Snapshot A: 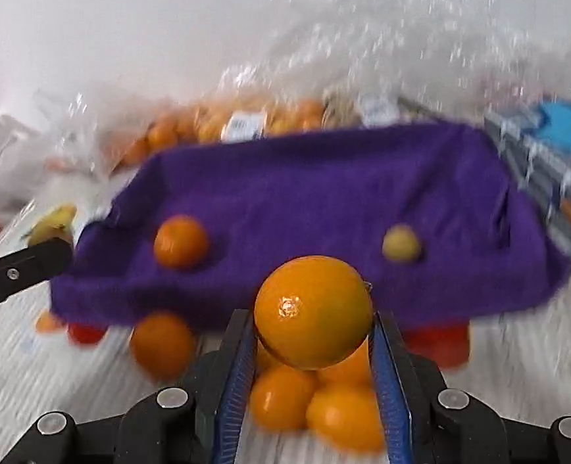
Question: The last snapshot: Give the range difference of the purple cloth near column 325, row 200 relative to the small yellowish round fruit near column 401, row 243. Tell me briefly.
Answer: About 0.091 m.

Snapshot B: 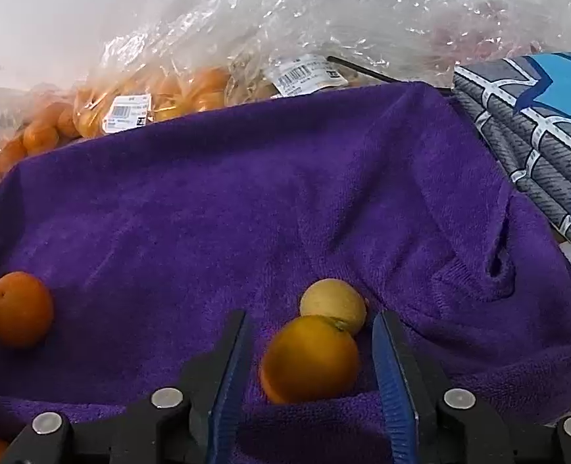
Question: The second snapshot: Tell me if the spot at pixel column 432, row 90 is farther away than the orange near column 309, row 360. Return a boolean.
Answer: true

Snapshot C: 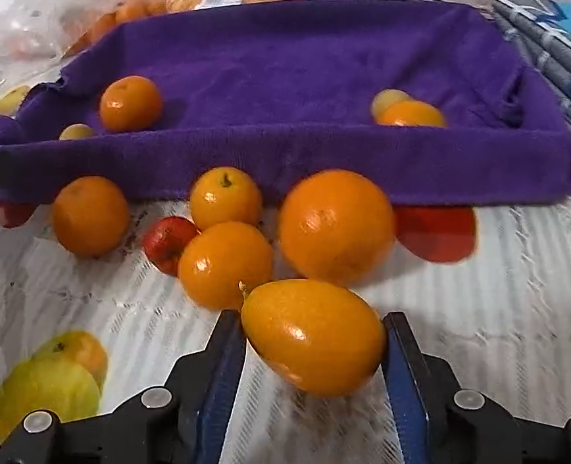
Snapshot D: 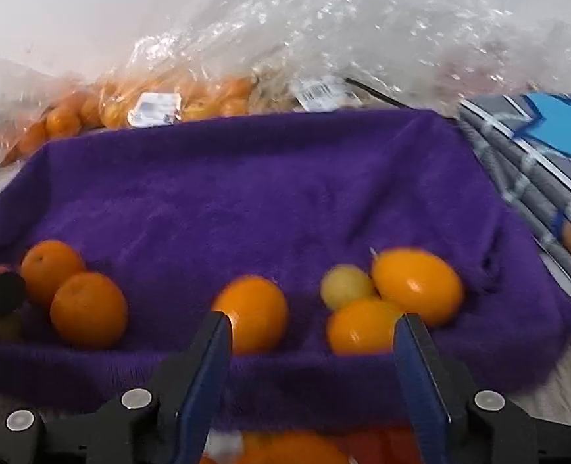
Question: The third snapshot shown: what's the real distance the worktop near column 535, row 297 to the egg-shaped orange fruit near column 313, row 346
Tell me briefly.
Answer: 0.101 m

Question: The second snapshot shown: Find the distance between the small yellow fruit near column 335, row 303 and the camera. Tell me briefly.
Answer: Close to 0.148 m.

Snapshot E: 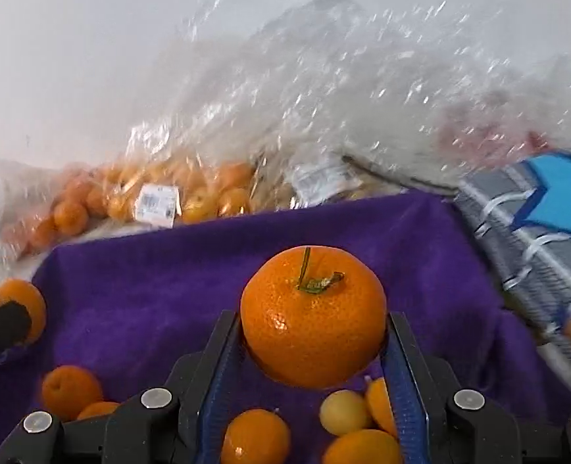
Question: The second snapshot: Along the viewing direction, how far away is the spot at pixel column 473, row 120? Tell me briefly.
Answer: Depth: 0.218 m.

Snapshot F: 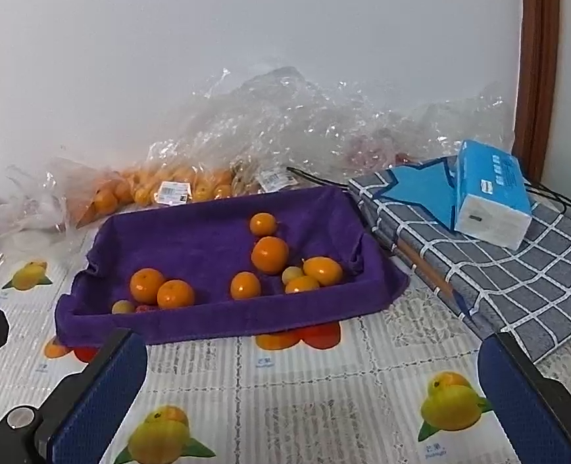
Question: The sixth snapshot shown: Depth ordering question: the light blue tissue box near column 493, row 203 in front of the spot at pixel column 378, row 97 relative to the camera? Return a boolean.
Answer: true

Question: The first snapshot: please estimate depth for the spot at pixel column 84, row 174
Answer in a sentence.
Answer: It's about 0.508 m away.

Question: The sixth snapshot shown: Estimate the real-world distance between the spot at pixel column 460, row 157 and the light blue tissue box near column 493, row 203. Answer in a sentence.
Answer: I'd say 0.131 m.

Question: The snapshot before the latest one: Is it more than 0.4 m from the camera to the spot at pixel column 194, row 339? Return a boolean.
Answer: false

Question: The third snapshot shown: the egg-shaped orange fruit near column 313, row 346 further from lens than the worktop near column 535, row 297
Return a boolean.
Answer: false

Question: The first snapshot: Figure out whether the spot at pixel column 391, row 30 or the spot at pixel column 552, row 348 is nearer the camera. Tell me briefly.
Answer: The spot at pixel column 552, row 348, it seems.

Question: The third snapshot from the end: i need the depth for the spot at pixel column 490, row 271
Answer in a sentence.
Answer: That's 0.176 m.

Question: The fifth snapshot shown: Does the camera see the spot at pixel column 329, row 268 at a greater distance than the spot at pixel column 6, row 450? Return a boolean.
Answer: true

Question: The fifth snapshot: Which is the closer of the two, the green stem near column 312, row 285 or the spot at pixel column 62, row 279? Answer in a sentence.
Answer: The nearer one is the green stem near column 312, row 285.

